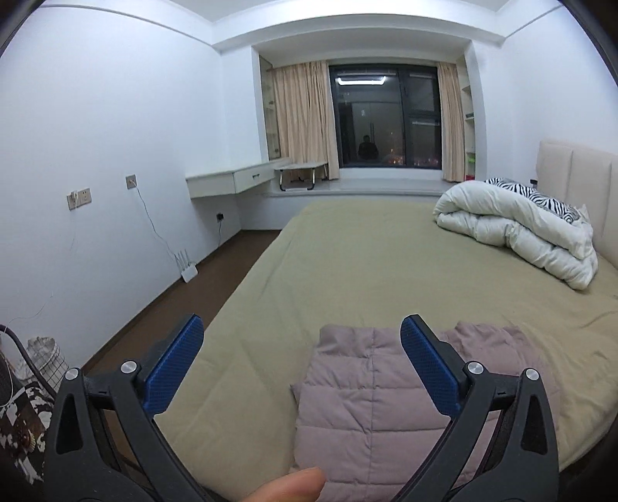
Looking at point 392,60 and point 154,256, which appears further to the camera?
point 392,60

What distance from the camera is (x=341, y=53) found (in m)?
2.25

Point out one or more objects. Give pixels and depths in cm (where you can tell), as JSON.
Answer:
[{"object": "white router", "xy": [187, 270], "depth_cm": 192.6}, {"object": "floating desk", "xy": [231, 181], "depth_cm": 182.8}, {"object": "checked basket", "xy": [44, 359]}, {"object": "dark window", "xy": [382, 115]}, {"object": "olive-green bed", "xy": [347, 263], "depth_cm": 84.4}]

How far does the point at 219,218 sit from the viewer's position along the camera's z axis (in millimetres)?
2405

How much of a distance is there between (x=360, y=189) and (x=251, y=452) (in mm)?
2513

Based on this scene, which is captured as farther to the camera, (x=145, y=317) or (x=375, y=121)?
(x=375, y=121)

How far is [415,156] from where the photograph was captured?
2995 millimetres

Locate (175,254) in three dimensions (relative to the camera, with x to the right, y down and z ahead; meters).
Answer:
(-1.055, 0.014, 1.803)

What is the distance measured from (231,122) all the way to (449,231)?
2373 millimetres

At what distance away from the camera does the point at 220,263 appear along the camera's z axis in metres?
2.21

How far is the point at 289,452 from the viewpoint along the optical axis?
27.5 cm

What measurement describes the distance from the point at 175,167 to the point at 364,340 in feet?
6.37

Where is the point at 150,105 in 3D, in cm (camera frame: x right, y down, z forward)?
(-115.3, -112.2, 128.9)

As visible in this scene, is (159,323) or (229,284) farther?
(229,284)

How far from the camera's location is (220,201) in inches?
94.41

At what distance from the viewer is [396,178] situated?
9.874 ft

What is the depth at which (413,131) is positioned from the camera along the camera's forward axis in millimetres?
2829

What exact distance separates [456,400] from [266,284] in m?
0.71
